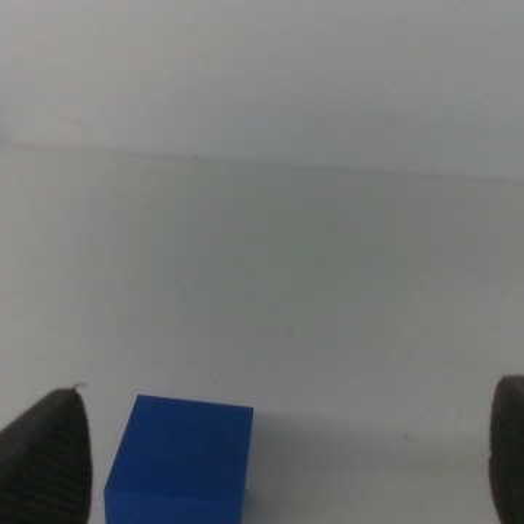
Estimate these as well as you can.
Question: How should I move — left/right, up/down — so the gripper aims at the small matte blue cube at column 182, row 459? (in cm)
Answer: left: 3.8 centimetres, down: 9.6 centimetres

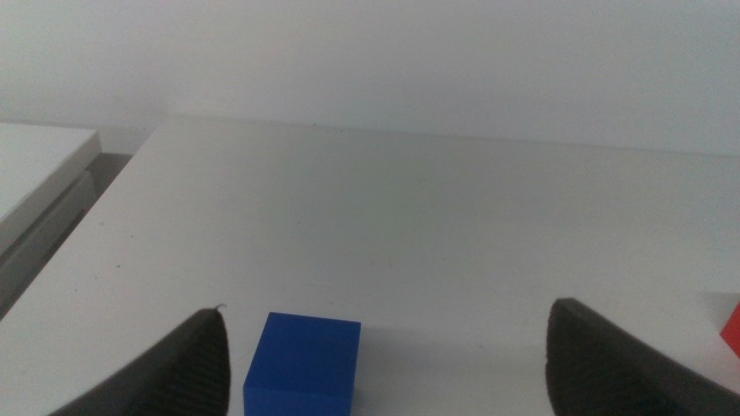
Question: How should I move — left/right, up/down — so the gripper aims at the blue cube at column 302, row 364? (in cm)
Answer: left: 3.8 centimetres, down: 9.6 centimetres

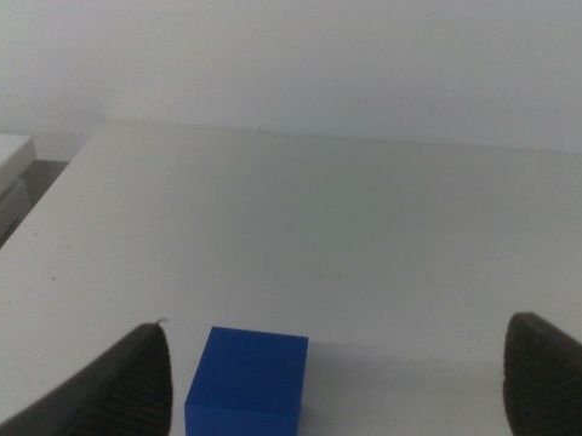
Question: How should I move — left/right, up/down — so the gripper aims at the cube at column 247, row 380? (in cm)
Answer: left: 3.8 centimetres, down: 9.5 centimetres

